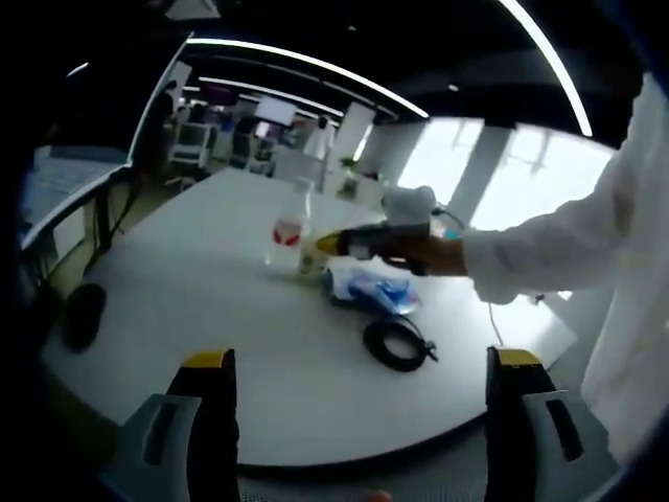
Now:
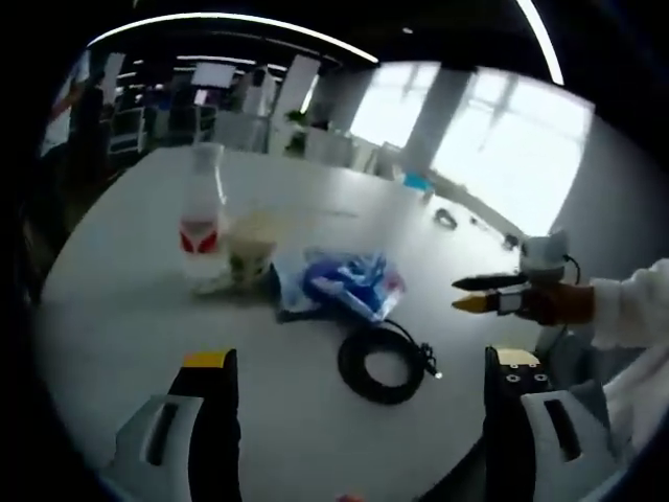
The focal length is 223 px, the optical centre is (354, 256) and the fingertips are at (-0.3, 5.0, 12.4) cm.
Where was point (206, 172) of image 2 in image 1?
[304, 196]
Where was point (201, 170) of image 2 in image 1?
[298, 192]
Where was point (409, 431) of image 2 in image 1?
[410, 392]
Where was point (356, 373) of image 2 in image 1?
[377, 346]
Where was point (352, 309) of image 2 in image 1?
[379, 303]
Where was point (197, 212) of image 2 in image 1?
[290, 218]
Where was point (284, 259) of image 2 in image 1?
[337, 269]
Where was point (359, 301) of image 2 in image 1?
[386, 298]
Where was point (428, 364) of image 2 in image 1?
[429, 352]
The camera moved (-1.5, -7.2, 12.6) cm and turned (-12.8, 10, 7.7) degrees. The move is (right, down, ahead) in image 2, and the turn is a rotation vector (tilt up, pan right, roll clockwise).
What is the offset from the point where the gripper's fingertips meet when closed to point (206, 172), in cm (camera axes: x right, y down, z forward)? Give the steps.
In image 1: (304, 196)
Lens distortion: too large to triangulate
Estimated depth: about 17.0 cm
Right of the camera: about -14.3 cm
Down from the camera: about -8.2 cm
From the fingertips = (right, down, depth) - fingertips = (-14.3, -8.2, 17.0) - (-0.3, 5.0, 12.4) = (-14.0, -13.2, 4.6) cm
Would closing now pinch that exact spot? no
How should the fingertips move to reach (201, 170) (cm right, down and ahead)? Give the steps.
In image 1: (298, 192)
Lens distortion: too large to triangulate
Estimated depth: about 16.5 cm
Right of the camera: about -14.7 cm
Down from the camera: about -8.2 cm
From the fingertips = (right, down, depth) - fingertips = (-14.7, -8.2, 16.5) - (-0.3, 5.0, 12.4) = (-14.4, -13.2, 4.1) cm
Would closing now pinch that exact spot? no
